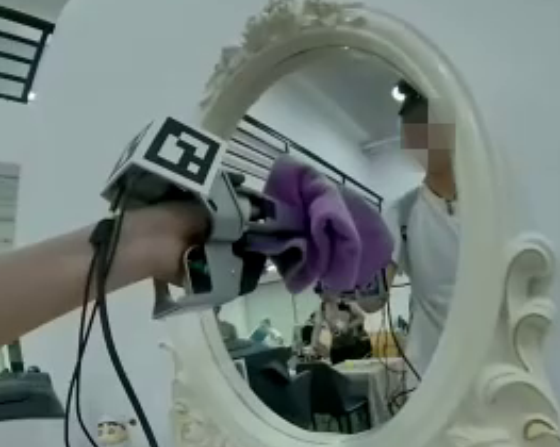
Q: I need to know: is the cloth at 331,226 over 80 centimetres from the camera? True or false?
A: false
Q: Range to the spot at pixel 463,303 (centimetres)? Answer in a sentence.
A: That's 26.6 centimetres.
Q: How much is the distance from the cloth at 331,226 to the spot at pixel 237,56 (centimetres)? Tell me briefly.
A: Looks like 35.4 centimetres.
